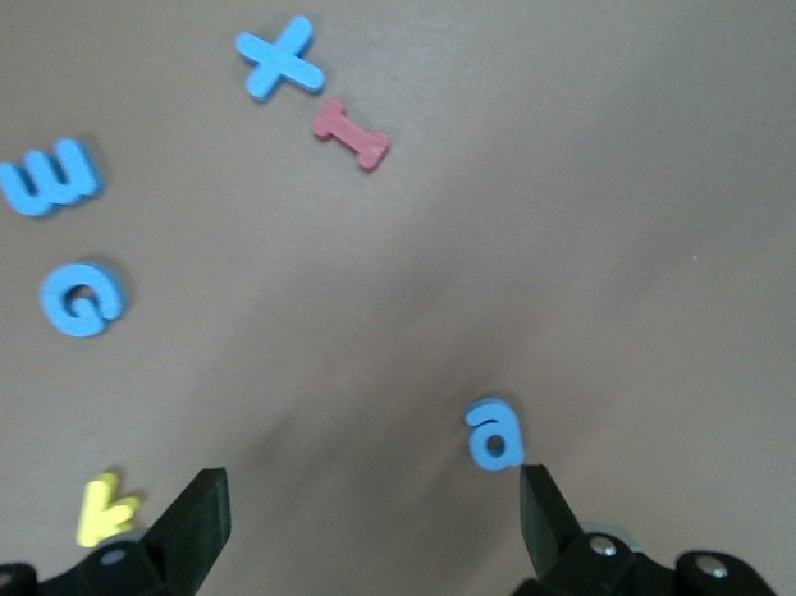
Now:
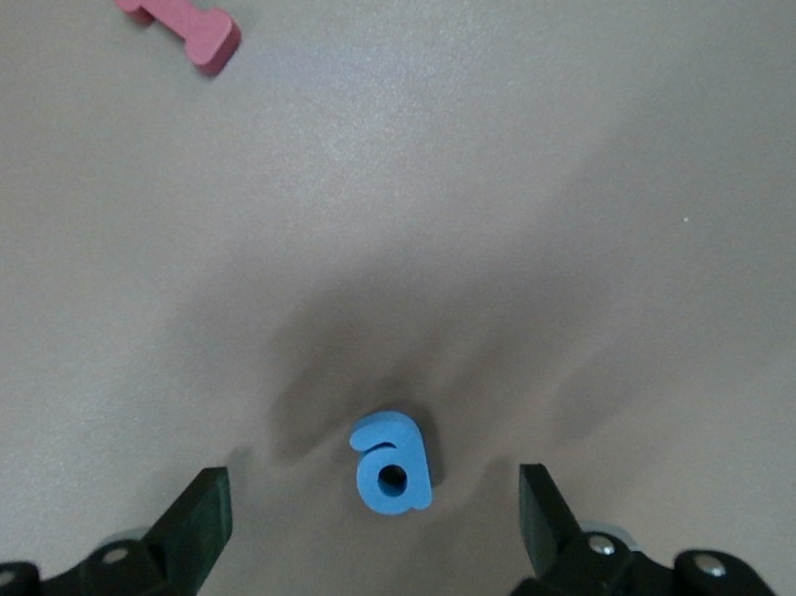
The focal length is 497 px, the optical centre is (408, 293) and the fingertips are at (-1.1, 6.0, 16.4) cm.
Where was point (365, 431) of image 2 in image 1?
[477, 412]
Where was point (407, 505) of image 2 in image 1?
[505, 464]
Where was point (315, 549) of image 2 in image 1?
[433, 497]
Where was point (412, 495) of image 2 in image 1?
[509, 456]
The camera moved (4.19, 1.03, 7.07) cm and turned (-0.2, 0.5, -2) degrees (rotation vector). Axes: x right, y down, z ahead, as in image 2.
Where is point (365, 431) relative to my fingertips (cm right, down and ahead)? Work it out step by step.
In image 1: (477, 412)
Lens distortion: small
Corrected for the turn = (477, 412) rotated by (0.2, -0.5, 2) degrees = (468, 412)
Parallax in x = 468 − 365 = 103 px
Pixels from centre = 468 − 408 = 60 px
Depth = (focal length × move right − pixels from centre × move ahead) / parallax = (497 × 4.19 − 60 × 7.07) / 103 = (2082.43 − 424.2) / 103 = 1658.23 / 103 = 16.1 cm
Right of the camera = (x − centre x) × depth / focal length = (365 − 408) × 16.1 / 497 = -1.4 cm
Down from the camera = (y − centre y) × depth / focal length = (431 − 293) × 16.1 / 497 = 4.5 cm
Offset = (right, down, depth) − fingertips = (-1.4, 4.5, 16.1) − (-1.1, 6.0, 16.4) = (-0.3, -1.5, -0.3) cm
Is that point where the fingertips would close? maybe
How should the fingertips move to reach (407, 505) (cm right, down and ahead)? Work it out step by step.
In image 1: (505, 464)
Lens distortion: small
Corrected for the turn = (505, 464) rotated by (0.2, -0.5, 2) degrees = (494, 465)
Parallax in x = 494 − 407 = 87 px
Pixels from centre = 494 − 408 = 86 px
Depth = (focal length × move right − pixels from centre × move ahead) / parallax = (497 × 4.19 − 86 × 7.07) / 87 = (2082.43 − 608.02) / 87 = 1474.41 / 87 = 16.9 cm
Right of the camera = (x − centre x) × depth / focal length = (407 − 408) × 16.9 / 497 = 0.0 cm
Down from the camera = (y − centre y) × depth / focal length = (505 − 293) × 16.9 / 497 = 7.2 cm
Offset = (right, down, depth) − fingertips = (0.0, 7.2, 16.9) − (-1.1, 6.0, 16.4) = (1.1, 1.2, 0.5) cm
Is that point where the fingertips would close? maybe
